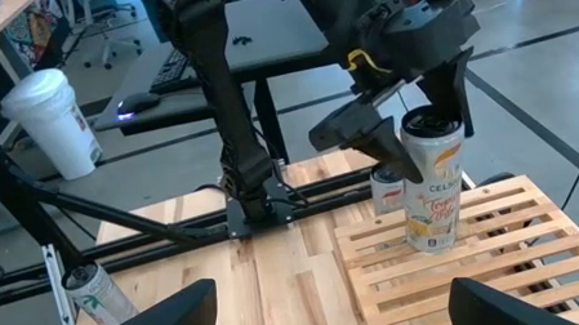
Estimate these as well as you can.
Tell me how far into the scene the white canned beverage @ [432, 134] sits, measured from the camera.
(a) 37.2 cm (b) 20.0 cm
(a) 37.2 cm
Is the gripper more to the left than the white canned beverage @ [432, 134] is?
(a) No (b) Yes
(b) Yes
